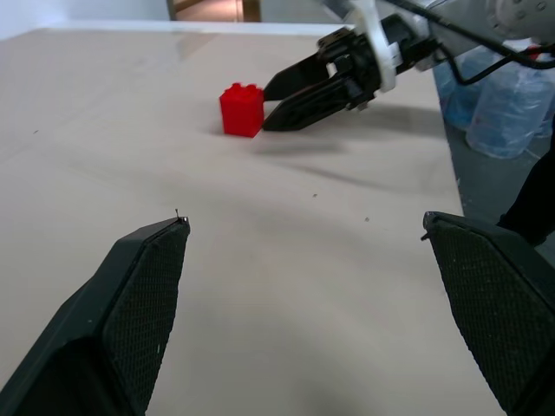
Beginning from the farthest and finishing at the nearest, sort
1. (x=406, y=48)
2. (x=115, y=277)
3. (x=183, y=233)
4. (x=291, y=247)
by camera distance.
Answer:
1. (x=406, y=48)
2. (x=291, y=247)
3. (x=183, y=233)
4. (x=115, y=277)

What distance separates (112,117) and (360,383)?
350mm

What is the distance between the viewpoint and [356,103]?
287 mm

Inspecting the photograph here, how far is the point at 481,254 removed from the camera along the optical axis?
0.07 meters

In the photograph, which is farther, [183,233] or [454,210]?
[454,210]

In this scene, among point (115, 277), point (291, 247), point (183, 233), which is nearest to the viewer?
point (115, 277)

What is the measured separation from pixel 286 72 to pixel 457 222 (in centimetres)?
28.6

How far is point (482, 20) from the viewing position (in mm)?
265

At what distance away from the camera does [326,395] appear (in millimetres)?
139

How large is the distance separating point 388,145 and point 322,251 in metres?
0.14

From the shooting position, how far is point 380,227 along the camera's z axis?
0.729 feet

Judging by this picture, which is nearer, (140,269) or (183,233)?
(140,269)

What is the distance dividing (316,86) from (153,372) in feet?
0.86

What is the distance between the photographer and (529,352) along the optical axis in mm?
61

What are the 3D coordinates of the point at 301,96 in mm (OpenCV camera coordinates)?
(20, -96, 291)

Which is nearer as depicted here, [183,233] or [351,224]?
[183,233]

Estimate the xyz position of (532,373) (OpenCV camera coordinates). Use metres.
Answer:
(0.046, 0.030, 0.061)

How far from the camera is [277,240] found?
0.706ft

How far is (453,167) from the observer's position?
0.902 ft

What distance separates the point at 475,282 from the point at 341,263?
124mm

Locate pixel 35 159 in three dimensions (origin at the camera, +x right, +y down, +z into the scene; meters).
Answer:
(-0.216, -0.044, 0.302)

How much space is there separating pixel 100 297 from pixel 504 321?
7.8 cm

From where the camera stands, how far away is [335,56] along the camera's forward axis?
279mm
